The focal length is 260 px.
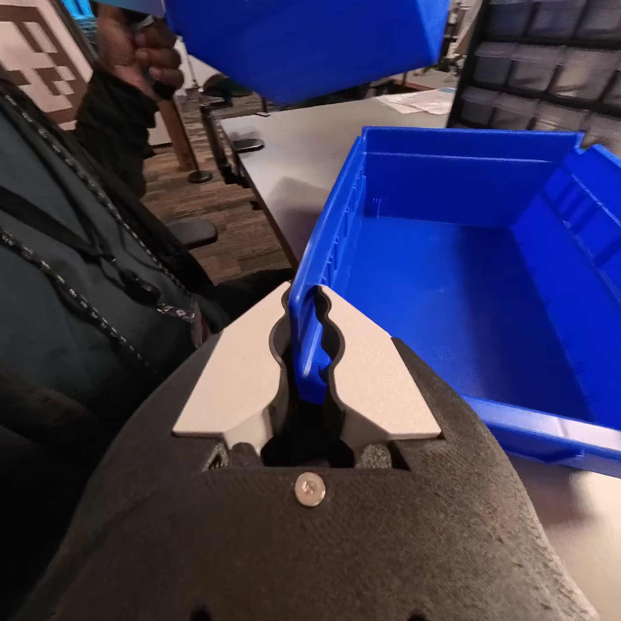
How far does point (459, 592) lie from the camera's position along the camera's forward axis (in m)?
0.040

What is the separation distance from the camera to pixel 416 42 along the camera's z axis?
0.899 ft

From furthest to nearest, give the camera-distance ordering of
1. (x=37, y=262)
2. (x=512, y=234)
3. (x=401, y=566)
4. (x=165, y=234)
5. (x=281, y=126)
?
1. (x=281, y=126)
2. (x=165, y=234)
3. (x=512, y=234)
4. (x=37, y=262)
5. (x=401, y=566)

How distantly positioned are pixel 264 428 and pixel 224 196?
2.525m

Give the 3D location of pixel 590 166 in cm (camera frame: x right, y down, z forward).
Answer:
(23.7, -12.2, 22.0)

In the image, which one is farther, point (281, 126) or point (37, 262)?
point (281, 126)

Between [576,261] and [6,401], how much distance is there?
41.1cm

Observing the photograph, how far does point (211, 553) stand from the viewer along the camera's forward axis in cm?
4.2

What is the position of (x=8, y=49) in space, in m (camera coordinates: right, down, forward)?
(-0.477, -0.412, 0.411)

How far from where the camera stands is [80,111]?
0.382 metres

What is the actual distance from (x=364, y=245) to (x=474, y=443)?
0.273 m

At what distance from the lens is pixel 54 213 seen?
20.9 centimetres

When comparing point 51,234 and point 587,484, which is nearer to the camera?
point 587,484

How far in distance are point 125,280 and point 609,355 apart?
402mm

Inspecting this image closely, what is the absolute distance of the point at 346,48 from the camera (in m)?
0.288

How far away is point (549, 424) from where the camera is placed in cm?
12.0

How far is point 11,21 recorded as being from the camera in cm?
41.4

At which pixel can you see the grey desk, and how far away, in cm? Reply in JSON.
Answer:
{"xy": [302, 161], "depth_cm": 50.9}

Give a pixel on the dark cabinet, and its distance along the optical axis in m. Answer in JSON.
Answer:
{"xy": [544, 60], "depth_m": 0.299}
